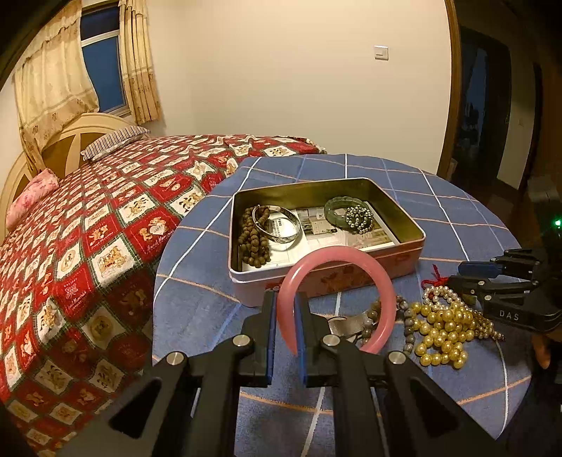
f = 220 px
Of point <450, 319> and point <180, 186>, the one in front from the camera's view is point <450, 319>.
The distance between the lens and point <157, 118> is 166.3cm.
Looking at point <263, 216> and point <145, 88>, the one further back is point <145, 88>.
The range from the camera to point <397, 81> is 89.4cm.
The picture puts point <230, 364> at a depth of 6.2cm.
